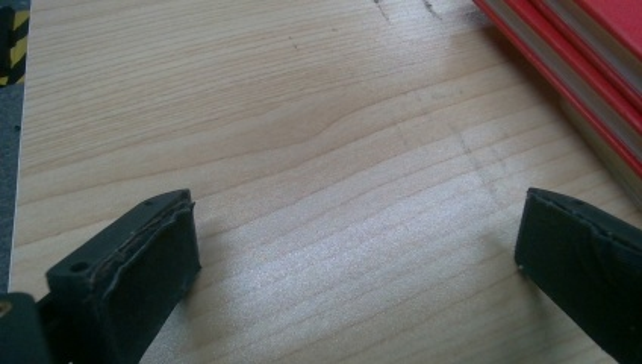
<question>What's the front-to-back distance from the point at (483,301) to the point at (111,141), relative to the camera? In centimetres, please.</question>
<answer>Approximately 2.5 cm</answer>
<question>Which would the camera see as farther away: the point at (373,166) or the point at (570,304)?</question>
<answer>The point at (373,166)</answer>
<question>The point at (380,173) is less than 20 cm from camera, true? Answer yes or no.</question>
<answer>Yes</answer>
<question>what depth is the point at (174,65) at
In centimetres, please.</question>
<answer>Approximately 13.2 cm</answer>
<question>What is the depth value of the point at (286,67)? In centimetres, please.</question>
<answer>Approximately 13.1 cm</answer>
